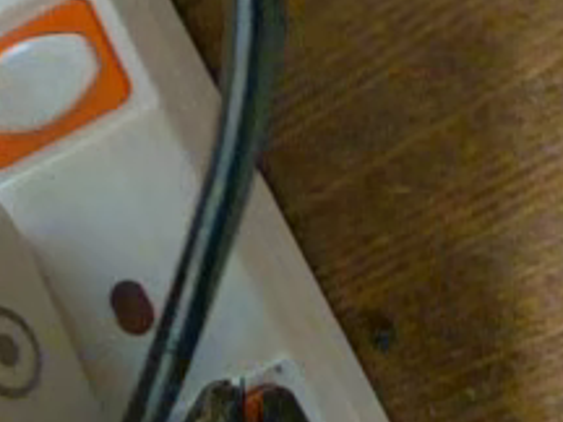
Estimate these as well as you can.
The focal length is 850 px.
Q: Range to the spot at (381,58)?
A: 11.4cm.
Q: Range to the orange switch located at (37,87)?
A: 10.7cm.
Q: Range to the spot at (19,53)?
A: 10.7cm.
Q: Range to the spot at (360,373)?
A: 11.9cm.
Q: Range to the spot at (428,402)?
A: 11.9cm.
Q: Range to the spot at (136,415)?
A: 9.7cm.
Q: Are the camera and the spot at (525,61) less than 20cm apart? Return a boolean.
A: True
